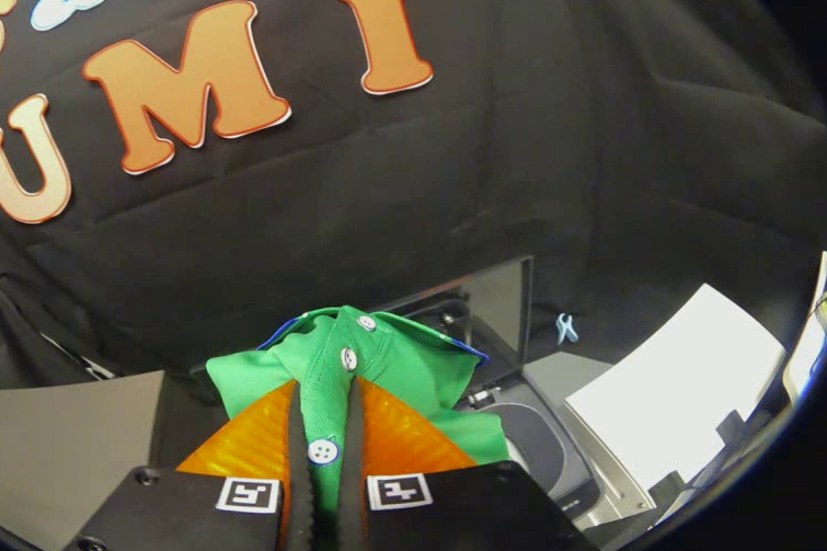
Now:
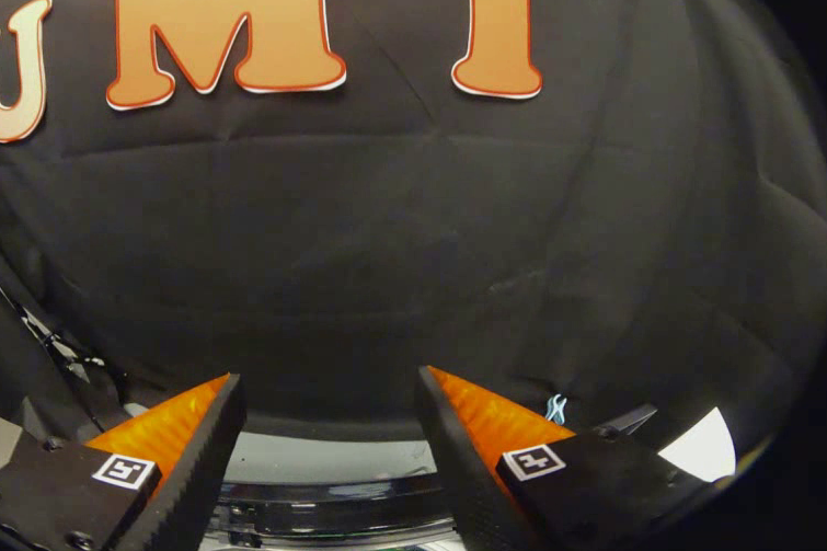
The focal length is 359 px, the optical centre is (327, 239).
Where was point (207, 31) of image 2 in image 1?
[185, 102]
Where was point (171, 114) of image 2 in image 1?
[176, 168]
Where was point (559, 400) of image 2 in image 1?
[565, 318]
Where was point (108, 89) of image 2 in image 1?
[122, 160]
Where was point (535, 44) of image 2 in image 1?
[417, 42]
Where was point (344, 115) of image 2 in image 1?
[298, 135]
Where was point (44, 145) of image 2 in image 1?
[77, 216]
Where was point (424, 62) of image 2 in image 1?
[340, 83]
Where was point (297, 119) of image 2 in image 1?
[267, 148]
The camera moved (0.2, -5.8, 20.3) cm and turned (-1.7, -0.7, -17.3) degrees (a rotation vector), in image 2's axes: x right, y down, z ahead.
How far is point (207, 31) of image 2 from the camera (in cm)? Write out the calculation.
Match in image 1: (185, 102)
Lens distortion: too large to triangulate
Estimated depth ≈ 41.2 cm
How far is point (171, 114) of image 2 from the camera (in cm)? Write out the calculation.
Match in image 1: (176, 168)
Lens distortion: too large to triangulate
Estimated depth ≈ 48.4 cm
